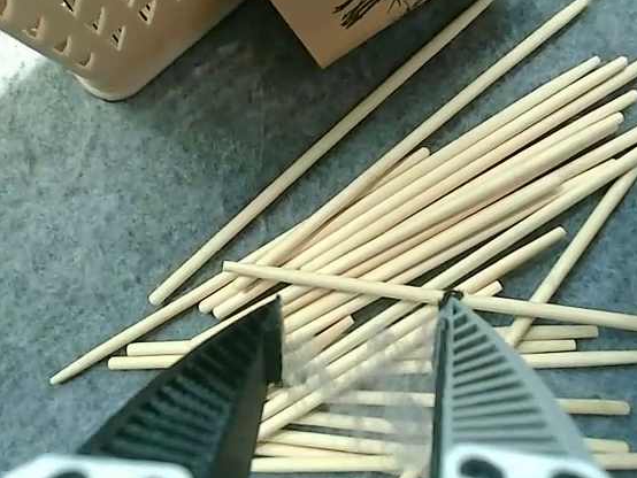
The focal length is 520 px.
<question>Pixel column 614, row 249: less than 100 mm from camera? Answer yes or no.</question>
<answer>no</answer>
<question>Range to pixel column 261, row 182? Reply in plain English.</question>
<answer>Maybe 225 mm.</answer>
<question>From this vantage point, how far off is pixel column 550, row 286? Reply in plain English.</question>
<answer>The camera is 201 mm from pixel column 550, row 286.</answer>
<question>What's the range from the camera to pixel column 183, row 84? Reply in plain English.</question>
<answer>Depth: 231 mm.</answer>
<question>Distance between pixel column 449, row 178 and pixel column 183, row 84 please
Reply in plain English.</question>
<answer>Estimated: 123 mm.</answer>
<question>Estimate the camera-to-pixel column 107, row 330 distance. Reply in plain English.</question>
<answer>Depth: 231 mm.</answer>
